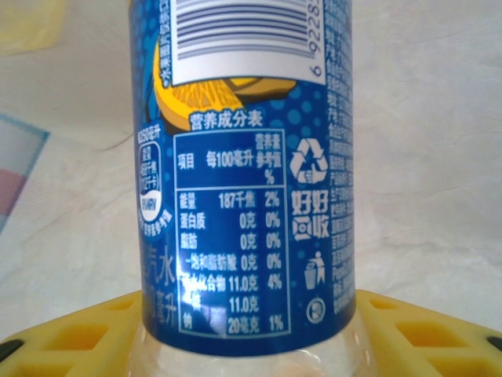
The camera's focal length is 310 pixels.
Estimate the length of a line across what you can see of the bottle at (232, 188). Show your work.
Physical span ~ 5.3 cm
Endpoints: (137, 188), (352, 188)
Span in the image = 352 - 137 = 215 px
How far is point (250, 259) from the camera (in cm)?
6.2
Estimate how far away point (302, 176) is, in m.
0.065
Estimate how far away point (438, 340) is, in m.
0.069
